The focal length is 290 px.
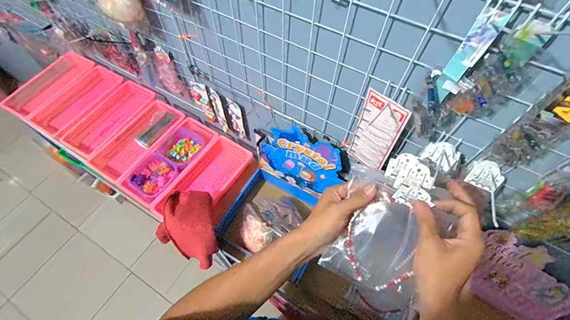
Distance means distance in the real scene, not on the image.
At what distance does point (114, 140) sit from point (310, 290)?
74.5 centimetres

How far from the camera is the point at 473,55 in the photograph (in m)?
0.361

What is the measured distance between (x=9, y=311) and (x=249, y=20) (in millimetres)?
1745

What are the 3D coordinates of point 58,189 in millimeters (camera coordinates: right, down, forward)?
(-1162, 153, 1492)

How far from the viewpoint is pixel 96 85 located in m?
1.083

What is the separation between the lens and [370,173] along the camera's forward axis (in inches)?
17.27

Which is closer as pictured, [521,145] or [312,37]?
[521,145]

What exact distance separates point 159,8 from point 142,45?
195 millimetres

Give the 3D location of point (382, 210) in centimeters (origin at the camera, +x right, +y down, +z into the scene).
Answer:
(14.3, 7.4, 42.8)

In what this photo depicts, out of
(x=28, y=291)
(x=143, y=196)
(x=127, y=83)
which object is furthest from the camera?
(x=28, y=291)

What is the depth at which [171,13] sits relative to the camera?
0.651 m

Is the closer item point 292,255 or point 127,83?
point 292,255

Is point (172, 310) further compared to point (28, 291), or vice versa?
point (28, 291)

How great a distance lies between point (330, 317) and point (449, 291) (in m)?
0.457

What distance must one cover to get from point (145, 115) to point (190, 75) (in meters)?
0.278

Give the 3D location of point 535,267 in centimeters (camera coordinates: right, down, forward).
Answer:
(52.2, 22.4, 60.6)

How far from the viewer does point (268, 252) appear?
44.5cm

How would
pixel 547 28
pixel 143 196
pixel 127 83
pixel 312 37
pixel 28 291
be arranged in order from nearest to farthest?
pixel 547 28
pixel 312 37
pixel 143 196
pixel 127 83
pixel 28 291

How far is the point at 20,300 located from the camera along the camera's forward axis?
1387 millimetres

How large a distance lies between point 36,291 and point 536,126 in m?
1.979

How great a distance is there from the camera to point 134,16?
0.681m

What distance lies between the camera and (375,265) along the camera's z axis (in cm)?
43.6

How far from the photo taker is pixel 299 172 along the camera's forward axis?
78.0 centimetres
